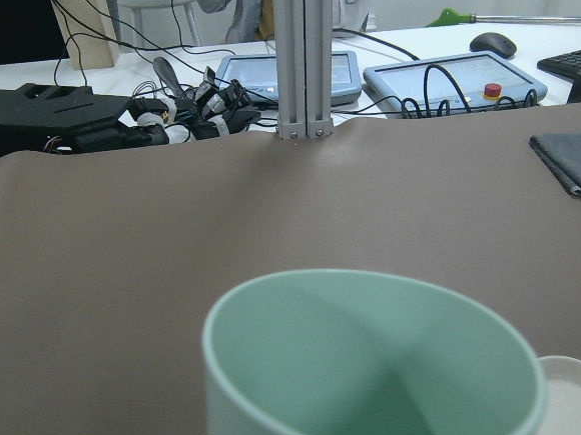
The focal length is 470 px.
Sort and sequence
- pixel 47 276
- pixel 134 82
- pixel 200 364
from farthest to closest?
1. pixel 134 82
2. pixel 47 276
3. pixel 200 364

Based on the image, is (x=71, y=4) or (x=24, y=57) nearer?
(x=71, y=4)

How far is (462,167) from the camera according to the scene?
0.527 meters

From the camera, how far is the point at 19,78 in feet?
3.595

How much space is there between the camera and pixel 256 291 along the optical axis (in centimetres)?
14.6

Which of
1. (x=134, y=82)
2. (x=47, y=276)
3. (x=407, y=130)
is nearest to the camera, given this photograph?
(x=47, y=276)

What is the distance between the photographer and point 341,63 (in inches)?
40.36

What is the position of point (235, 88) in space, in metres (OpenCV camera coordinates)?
(-0.098, -0.233, 0.842)

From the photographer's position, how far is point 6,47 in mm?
1158

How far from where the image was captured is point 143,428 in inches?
11.70

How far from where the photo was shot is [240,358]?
0.464 feet

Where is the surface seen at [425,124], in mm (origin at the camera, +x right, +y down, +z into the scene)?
(179, -124, 614)

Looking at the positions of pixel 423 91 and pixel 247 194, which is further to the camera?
pixel 423 91

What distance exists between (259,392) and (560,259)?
0.355 metres

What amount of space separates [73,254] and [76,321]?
0.277 ft

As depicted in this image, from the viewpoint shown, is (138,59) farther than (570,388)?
Yes

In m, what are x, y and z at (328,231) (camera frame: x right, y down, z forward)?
(0.036, 0.013, 0.445)

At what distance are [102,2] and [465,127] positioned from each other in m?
0.940

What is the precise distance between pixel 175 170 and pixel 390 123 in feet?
0.936

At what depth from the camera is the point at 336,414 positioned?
16.2cm

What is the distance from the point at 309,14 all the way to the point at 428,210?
0.246m

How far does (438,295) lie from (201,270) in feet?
0.958

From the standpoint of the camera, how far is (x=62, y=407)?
0.311 m
